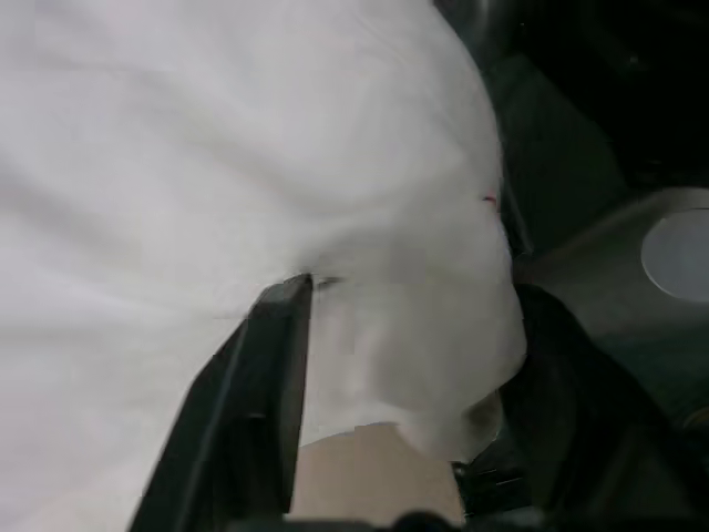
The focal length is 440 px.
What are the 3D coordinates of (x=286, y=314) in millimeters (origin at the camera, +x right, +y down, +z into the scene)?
(-12, 8, 80)

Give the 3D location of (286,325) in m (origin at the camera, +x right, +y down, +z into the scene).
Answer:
(-0.012, 0.010, 0.077)

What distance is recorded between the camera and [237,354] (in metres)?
0.073

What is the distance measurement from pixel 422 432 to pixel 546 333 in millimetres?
35

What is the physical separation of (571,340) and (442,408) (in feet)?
0.090

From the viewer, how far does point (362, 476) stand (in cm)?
12.5

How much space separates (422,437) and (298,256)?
0.155ft

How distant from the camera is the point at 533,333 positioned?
7.4 cm

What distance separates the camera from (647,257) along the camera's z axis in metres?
0.265

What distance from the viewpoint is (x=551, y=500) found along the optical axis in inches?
2.83

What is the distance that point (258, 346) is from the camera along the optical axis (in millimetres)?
73

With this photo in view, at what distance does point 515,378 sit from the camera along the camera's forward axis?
0.078m

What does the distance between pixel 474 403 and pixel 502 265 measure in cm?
2.6

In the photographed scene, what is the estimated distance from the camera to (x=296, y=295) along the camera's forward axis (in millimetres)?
87

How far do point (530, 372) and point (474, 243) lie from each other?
2.4 cm

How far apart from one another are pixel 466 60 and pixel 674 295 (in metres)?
0.257

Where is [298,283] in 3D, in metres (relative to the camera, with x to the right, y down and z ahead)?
(-0.011, 0.003, 0.091)

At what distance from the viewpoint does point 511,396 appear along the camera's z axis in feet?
0.259
